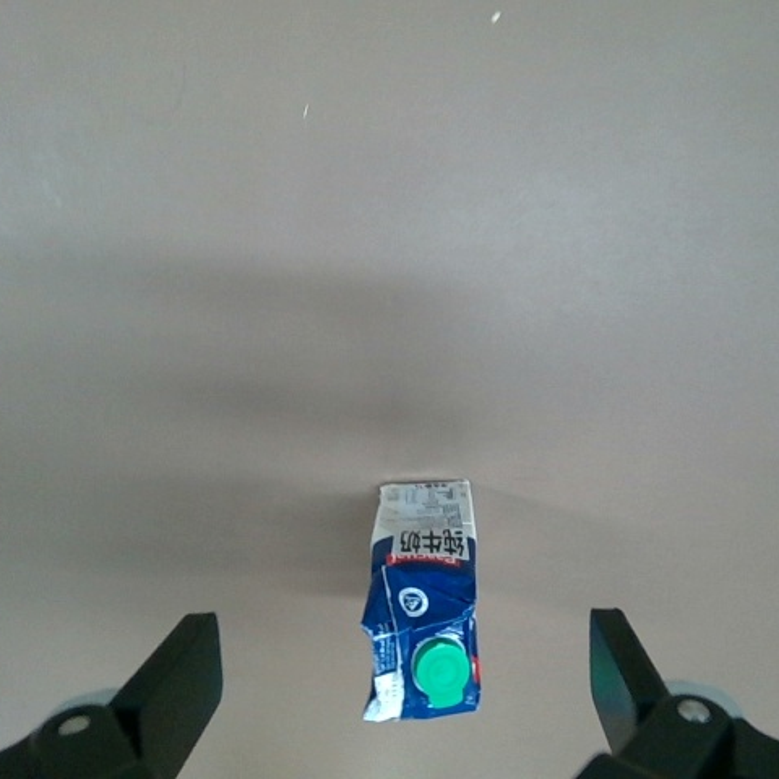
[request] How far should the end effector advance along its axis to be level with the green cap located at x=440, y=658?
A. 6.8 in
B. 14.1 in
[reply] A
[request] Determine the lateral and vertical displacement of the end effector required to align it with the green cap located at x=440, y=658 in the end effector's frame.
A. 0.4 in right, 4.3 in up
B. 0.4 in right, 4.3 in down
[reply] B
